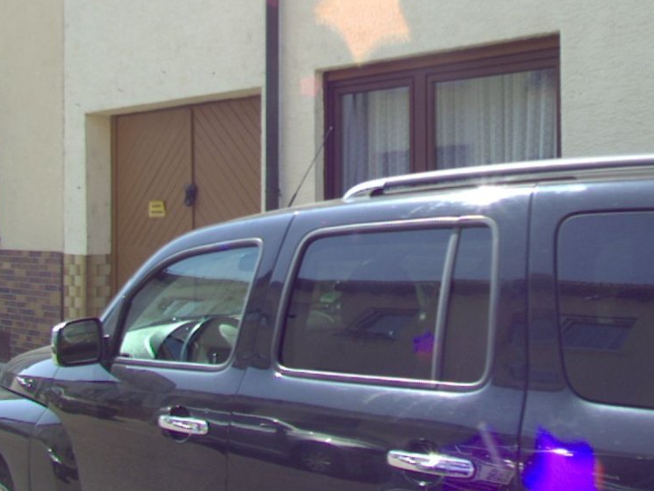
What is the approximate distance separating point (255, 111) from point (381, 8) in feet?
5.56

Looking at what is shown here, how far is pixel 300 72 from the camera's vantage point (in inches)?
249

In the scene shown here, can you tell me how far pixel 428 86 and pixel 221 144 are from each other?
228 centimetres

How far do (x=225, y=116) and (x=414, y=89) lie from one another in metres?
2.09

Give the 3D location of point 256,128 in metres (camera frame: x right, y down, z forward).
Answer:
(-0.57, -0.93, 7.06)

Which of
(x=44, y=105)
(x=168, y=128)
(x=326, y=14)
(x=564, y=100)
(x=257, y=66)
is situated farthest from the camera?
(x=44, y=105)

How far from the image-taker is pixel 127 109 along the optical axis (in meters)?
8.22

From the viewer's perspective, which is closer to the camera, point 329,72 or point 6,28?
point 329,72

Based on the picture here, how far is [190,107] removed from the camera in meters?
7.60

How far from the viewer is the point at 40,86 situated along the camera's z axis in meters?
8.86

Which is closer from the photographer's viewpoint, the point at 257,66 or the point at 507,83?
the point at 507,83

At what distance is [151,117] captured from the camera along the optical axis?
8081mm

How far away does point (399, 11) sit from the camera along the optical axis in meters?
5.67

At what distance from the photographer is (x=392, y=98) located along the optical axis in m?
6.35

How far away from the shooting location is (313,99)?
20.4 ft

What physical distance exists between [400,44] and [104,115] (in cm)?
382

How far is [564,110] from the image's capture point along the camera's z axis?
5.02 m

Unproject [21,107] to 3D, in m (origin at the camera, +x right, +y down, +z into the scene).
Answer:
(-3.17, -1.40, 9.14)

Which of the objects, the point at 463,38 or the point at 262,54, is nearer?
the point at 463,38

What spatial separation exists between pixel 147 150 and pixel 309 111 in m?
2.41

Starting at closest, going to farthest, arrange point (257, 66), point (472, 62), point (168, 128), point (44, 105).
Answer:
point (472, 62), point (257, 66), point (168, 128), point (44, 105)

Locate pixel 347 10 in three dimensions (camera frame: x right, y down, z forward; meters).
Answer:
(0.15, -1.59, 5.99)

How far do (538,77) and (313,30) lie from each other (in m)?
1.71
